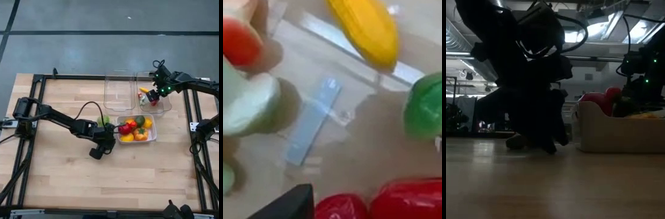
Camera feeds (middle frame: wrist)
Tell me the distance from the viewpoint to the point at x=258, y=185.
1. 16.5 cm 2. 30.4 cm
1.
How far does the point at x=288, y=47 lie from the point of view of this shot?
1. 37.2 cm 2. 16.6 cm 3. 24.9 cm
2.
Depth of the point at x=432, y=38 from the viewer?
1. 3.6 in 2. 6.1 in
2.
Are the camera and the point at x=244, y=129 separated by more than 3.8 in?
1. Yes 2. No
1.
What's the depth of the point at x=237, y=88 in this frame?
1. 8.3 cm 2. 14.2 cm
2.
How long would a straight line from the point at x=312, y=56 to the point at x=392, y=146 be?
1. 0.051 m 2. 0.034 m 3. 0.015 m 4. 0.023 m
1.
